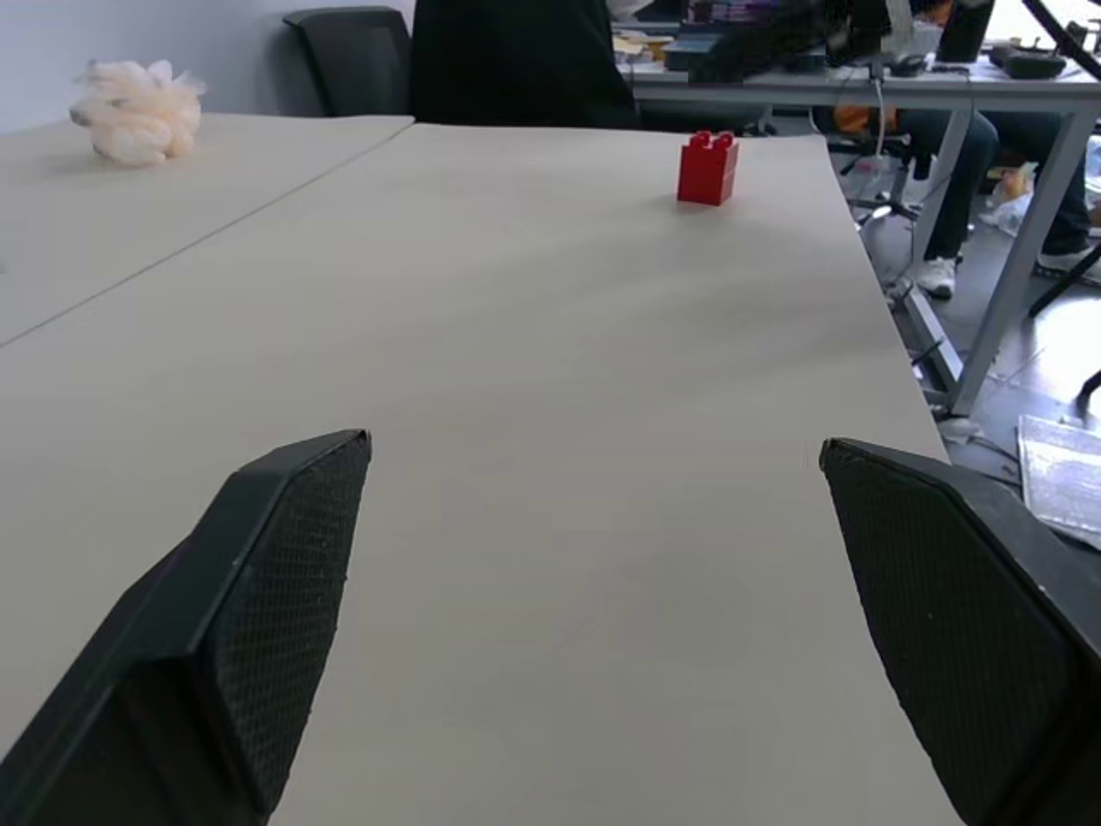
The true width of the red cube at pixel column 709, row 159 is 3.7 centimeters.
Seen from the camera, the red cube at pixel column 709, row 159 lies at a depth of 48.3 centimeters.
